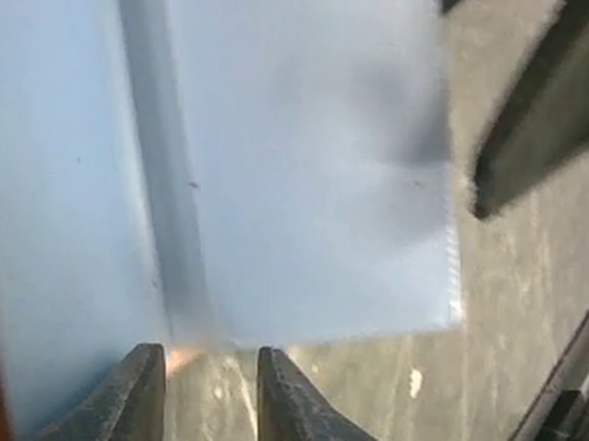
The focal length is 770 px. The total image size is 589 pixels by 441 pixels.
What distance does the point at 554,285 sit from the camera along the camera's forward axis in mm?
431

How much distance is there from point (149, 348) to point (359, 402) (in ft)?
0.414

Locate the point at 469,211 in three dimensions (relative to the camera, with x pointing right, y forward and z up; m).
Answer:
(0.072, 0.328, 0.003)

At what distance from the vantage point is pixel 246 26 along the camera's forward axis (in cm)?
13.6

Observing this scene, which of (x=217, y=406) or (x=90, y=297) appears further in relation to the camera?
(x=217, y=406)

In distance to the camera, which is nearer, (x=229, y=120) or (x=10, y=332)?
(x=10, y=332)

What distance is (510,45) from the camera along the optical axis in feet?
1.242

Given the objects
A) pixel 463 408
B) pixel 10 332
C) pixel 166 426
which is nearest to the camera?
pixel 10 332

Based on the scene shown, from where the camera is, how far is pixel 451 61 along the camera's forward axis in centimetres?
31.8

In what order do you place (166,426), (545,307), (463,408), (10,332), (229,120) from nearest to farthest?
(10,332)
(229,120)
(166,426)
(463,408)
(545,307)

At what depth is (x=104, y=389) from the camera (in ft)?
0.379

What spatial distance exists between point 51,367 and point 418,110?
77 mm

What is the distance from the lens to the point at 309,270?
5.64 inches

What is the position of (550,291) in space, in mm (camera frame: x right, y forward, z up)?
(137, 424, -39)

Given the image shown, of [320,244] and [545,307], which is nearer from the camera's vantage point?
[320,244]

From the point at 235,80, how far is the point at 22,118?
0.038 m

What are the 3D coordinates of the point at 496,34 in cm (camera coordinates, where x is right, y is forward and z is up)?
(9.1, 36.3, 8.4)

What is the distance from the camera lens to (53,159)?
0.126 meters

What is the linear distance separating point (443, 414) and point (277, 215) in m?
0.188

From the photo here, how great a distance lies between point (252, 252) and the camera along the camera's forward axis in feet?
0.471

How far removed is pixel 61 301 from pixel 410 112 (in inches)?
2.72

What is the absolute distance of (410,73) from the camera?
13.7 cm
